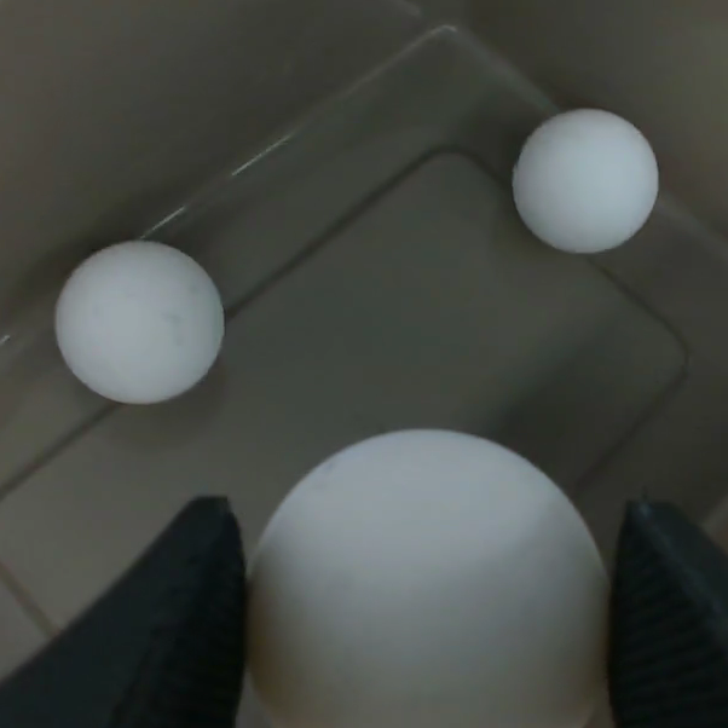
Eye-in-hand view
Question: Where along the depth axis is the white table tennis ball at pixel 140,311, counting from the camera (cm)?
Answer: 26.6cm

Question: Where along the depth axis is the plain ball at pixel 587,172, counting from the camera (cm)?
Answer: 30.3cm

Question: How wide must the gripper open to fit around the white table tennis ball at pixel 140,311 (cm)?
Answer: 4.0cm

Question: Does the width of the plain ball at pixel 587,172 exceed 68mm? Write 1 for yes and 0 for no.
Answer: 0

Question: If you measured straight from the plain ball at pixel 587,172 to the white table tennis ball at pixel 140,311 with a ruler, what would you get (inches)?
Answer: 5.0in

